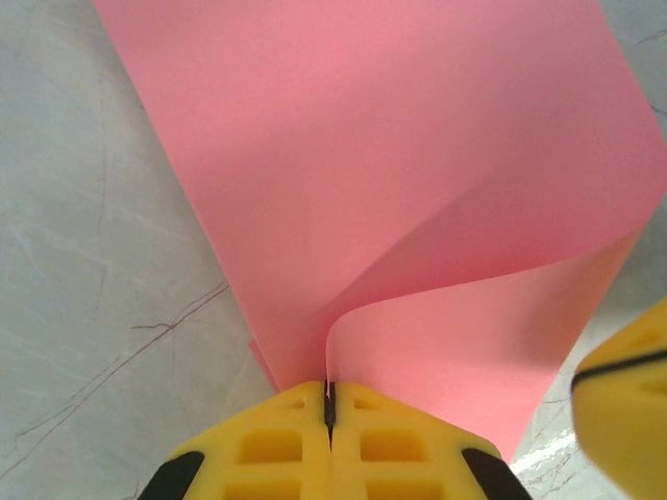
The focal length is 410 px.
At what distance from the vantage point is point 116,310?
0.083 metres

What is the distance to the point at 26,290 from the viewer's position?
3.14 inches

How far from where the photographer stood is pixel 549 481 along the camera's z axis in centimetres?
11.0

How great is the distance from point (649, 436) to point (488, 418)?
45 mm

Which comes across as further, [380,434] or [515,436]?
[515,436]

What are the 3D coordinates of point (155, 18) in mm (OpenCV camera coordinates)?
(-32, -44, 77)

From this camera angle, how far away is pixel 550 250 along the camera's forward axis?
0.325ft

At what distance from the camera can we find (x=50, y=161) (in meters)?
0.077

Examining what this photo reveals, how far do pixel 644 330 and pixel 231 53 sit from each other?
9.4 centimetres

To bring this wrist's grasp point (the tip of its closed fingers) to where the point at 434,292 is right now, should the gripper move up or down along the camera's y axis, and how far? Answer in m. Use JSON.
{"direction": "up", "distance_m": 0.026}

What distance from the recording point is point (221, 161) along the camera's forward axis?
0.082 m

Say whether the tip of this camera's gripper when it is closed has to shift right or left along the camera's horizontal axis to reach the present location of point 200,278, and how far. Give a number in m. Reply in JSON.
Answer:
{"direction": "left", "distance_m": 0.027}

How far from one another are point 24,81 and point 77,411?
0.216 feet

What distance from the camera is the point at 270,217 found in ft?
0.281

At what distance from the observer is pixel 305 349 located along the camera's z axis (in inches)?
3.58

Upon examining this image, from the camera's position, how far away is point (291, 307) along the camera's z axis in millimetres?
89

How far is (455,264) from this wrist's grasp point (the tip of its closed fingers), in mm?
43

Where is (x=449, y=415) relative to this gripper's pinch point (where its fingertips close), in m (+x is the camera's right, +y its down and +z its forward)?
(0.029, 0.005, 0.007)

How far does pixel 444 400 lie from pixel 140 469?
0.233ft

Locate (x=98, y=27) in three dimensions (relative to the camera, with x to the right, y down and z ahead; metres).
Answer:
(-0.043, -0.042, 0.076)

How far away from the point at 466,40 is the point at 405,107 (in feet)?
0.066

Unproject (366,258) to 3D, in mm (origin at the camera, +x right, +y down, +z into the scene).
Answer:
(9, 2, 91)

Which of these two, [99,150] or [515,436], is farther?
[515,436]

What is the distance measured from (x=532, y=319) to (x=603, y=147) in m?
0.045
